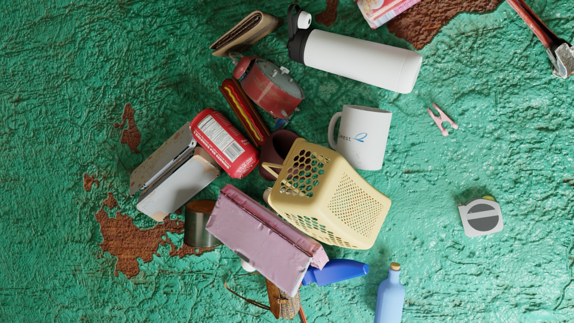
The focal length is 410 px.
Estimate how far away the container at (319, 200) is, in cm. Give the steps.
Edge pixels: (263, 162), (375, 241)
Real span across the view ≈ 23.1 cm
Span in pixels = √((375 - 263)² + (241 - 162)²) = 137 px
Distance from the camera = focal length × real span / span in pixels = 410 × 23.1 / 137 = 69.1 cm
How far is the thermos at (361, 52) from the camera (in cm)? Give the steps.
Edge pixels: (288, 29), (416, 80)
Real span across the view ≈ 23.2 cm
Span in pixels = √((416 - 288)² + (80 - 29)²) = 138 px
Distance from the camera = focal length × real span / span in pixels = 410 × 23.2 / 138 = 68.9 cm
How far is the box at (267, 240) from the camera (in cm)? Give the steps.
Edge pixels: (220, 190), (322, 267)
Real span across the view ≈ 23.8 cm
Span in pixels = √((322 - 220)² + (267 - 190)²) = 128 px
Distance from the camera = focal length × real span / span in pixels = 410 × 23.8 / 128 = 76.2 cm
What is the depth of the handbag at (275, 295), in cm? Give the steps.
Edge pixels: (224, 281), (307, 322)
Real span across the view ≈ 19.1 cm
Span in pixels = √((307 - 224)² + (322 - 281)²) = 93 px
Distance from the camera = focal length × real span / span in pixels = 410 × 19.1 / 93 = 84.2 cm
